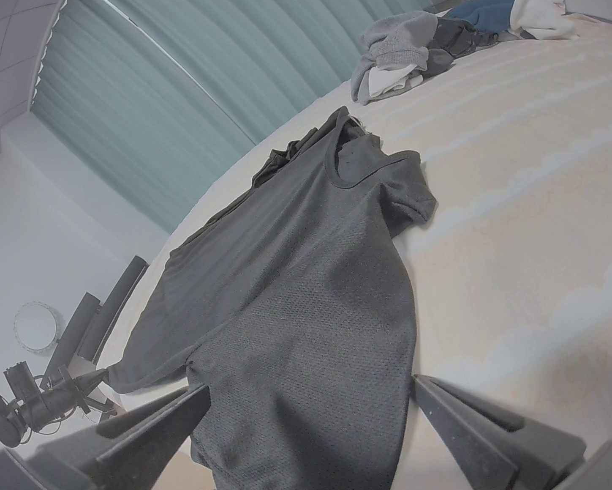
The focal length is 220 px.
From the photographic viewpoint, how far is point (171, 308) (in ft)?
1.004

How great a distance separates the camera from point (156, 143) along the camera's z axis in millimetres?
1687

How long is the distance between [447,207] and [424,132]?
0.121 metres

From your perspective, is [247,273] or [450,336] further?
[247,273]

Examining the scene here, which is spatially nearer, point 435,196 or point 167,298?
point 435,196

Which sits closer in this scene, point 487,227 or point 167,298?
point 487,227

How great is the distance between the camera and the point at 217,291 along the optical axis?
0.759 ft

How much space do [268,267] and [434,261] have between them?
12.7 centimetres

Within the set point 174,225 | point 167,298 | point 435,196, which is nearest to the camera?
point 435,196

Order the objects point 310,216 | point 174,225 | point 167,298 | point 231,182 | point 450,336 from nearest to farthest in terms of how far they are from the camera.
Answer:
1. point 450,336
2. point 310,216
3. point 167,298
4. point 231,182
5. point 174,225

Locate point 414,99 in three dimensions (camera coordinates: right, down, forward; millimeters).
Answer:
(154, -213, 271)

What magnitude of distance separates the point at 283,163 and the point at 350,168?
0.192 m

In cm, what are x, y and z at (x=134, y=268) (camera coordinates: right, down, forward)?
(-184.4, 19.5, 197.1)

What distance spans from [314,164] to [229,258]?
0.545 ft

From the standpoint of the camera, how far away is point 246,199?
397 millimetres

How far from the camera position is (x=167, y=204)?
217.5 cm

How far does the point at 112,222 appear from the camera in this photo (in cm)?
191.6

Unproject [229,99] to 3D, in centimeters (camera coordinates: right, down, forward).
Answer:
(-55.4, -108.7, 144.9)

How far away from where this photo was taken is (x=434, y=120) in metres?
0.199

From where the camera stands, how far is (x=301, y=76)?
1.326 meters

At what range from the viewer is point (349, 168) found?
0.708 feet

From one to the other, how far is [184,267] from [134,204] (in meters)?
2.538

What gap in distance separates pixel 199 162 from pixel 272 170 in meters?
1.807
